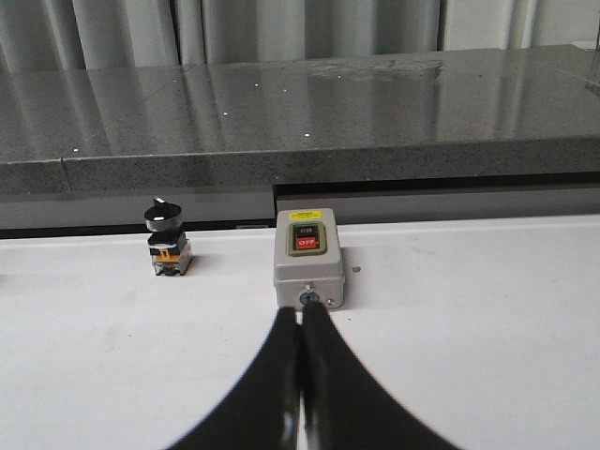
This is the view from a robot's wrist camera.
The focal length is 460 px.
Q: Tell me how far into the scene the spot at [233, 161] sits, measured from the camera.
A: The spot at [233, 161] sits about 49.2 centimetres away.
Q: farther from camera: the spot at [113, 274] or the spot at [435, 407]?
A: Farther: the spot at [113, 274]
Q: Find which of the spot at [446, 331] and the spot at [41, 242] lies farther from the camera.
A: The spot at [41, 242] lies farther out.
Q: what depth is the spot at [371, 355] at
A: The depth is 34.9 centimetres.
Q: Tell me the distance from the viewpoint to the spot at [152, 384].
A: I'd say 33.6 centimetres.
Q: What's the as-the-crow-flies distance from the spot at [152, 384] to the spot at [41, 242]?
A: Estimated: 28.9 centimetres.
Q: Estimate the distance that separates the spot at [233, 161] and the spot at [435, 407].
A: It comes to 30.5 centimetres.
